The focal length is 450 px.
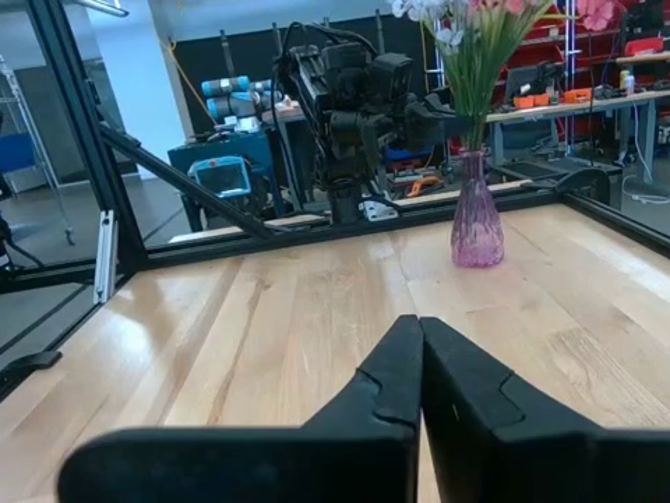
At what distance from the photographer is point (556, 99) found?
3.038 metres

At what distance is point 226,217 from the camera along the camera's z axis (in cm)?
75.8

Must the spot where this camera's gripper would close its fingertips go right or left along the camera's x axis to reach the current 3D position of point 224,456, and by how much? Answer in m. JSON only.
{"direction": "left", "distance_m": 0.029}

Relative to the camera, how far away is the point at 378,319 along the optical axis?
0.486 metres

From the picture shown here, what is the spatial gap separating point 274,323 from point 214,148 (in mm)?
2393

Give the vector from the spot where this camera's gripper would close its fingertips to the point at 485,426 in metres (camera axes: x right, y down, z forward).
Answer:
(-0.001, 0.004, -0.049)

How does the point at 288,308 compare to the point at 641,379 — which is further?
the point at 288,308

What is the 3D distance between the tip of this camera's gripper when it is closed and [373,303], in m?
0.418

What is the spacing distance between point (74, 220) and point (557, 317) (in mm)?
4773

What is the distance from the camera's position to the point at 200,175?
2.743m

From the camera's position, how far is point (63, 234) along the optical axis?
13.441 ft

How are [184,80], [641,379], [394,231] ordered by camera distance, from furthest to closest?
[184,80]
[394,231]
[641,379]

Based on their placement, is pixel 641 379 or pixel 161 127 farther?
pixel 161 127

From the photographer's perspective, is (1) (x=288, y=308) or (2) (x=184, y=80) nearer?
(1) (x=288, y=308)

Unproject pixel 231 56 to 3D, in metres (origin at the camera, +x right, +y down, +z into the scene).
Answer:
(-0.984, -1.866, 4.446)

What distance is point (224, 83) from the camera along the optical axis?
2.788 metres

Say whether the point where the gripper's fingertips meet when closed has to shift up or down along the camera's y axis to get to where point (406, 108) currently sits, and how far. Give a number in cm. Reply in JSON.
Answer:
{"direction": "up", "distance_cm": 19.3}

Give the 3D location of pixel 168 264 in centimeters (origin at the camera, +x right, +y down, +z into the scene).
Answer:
(-27.8, 2.3, 78.9)

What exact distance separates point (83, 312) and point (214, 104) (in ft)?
7.856

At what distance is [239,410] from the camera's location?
1.266 feet

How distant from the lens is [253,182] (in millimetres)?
2807

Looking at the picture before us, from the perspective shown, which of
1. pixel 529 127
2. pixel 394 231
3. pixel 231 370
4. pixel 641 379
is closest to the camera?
pixel 641 379

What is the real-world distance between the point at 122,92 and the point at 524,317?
530.3 centimetres

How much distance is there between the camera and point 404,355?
81 millimetres

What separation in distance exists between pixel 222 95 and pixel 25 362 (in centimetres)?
253.3

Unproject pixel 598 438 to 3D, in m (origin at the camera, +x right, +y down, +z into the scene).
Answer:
(0.022, 0.015, 0.035)

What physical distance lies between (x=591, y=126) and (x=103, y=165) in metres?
3.624
